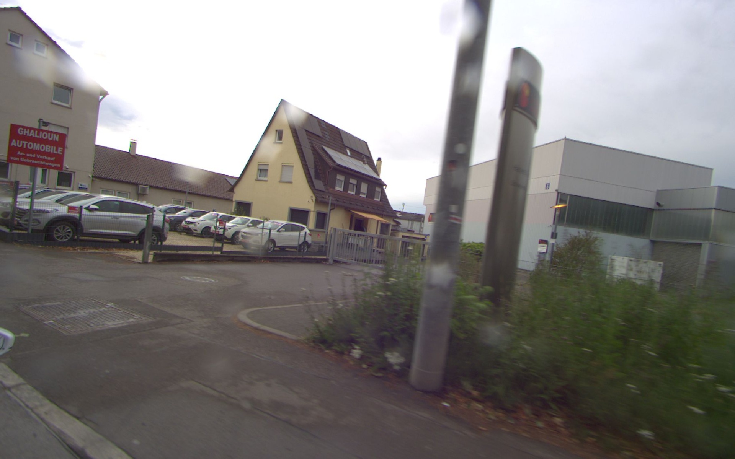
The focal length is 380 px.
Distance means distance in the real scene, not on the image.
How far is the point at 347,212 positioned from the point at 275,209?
5.60 m

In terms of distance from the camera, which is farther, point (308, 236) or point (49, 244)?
point (308, 236)

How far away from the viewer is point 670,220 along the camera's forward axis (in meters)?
35.6

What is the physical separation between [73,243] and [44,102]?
76.0 ft

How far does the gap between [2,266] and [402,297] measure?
25.7 ft

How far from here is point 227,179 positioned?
4716cm

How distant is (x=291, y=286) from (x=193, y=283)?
237cm

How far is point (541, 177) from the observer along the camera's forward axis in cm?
3771

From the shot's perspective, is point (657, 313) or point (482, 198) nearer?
point (657, 313)

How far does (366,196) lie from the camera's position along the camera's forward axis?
33.6m

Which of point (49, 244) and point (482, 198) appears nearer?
point (49, 244)

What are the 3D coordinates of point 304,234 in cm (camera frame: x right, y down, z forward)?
(-367, -28, 2134)

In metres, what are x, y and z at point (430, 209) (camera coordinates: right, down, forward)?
(11.13, -5.30, 68.69)

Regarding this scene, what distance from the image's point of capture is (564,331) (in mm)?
4111

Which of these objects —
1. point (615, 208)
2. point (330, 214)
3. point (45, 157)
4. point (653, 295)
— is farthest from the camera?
point (615, 208)

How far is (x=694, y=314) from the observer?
4382 mm

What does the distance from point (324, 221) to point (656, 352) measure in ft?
82.5

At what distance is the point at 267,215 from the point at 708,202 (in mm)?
36993

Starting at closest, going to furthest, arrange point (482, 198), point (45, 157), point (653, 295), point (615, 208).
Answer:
point (653, 295) < point (45, 157) < point (615, 208) < point (482, 198)

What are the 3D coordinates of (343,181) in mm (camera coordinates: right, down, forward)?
(-2027, -4521, 30504)

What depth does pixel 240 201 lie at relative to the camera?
1206 inches

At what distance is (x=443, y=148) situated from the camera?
3.53 meters

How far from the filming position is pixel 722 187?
104ft
